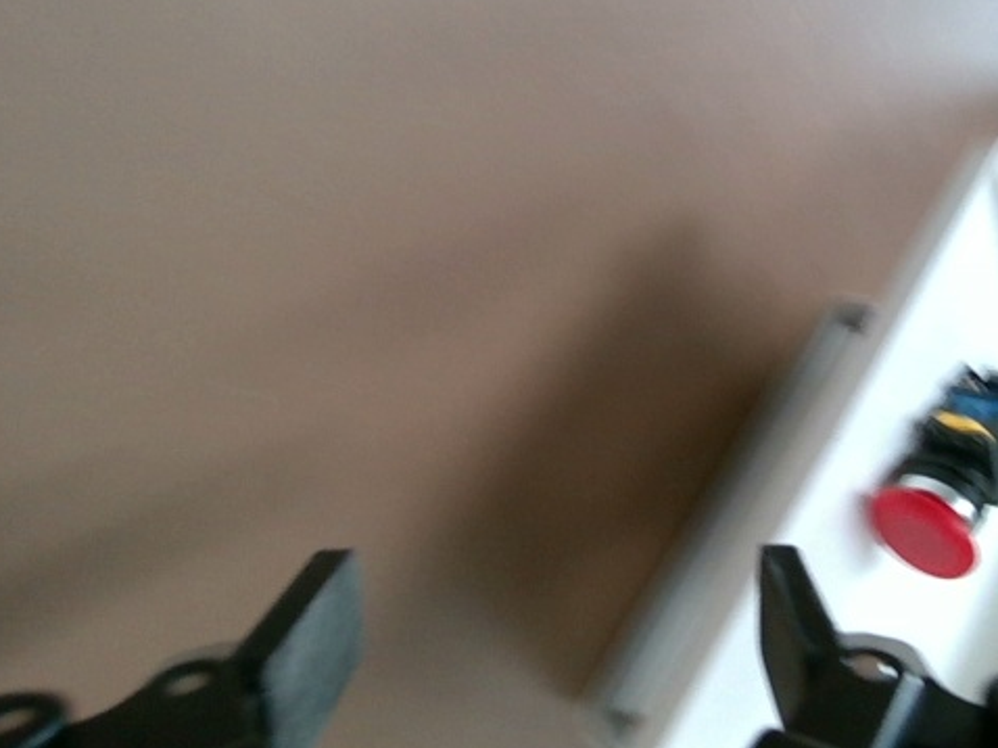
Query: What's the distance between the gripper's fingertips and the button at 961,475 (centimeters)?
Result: roughly 18.3 cm
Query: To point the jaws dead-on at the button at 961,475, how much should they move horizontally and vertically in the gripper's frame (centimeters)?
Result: 13.5 cm to the right, 2.2 cm down
